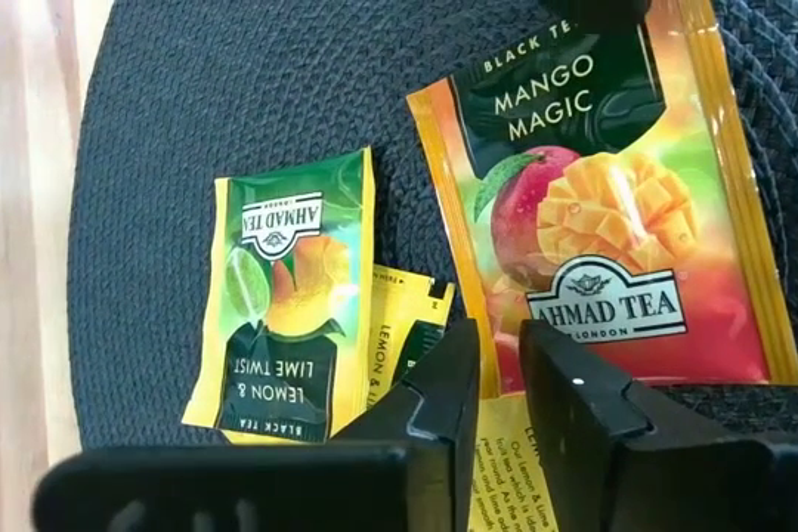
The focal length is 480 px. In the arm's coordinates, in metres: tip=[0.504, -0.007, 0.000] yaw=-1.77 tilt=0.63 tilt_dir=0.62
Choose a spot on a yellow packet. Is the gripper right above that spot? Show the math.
Yellow packet: at (396, 318)
Going straight down, the gripper lands at: (510, 345)
Offset right in the picture ≈ -0.032 m
Offset up in the picture ≈ 0.005 m
Picture right, in the arm's axes = (cos(yaw), sin(yaw)) = (cos(-1.77), sin(-1.77)) = (-0.198, -0.980)
Picture up, in the arm's axes = (-sin(yaw), cos(yaw)) = (0.980, -0.198)
Move = offset right × picture right + offset up × picture up = -0.032 × (-0.198, -0.980) + 0.005 × (0.980, -0.198) = (0.011, 0.030) m
Goal = tip + move = (0.504, -0.007) + (0.011, 0.030) = (0.515, 0.023) m
Length of the move = √(0.011² + 0.030²) = 0.032 m
Lined up (within 0.02 m)? 0.032 ≥ 0.02, so no
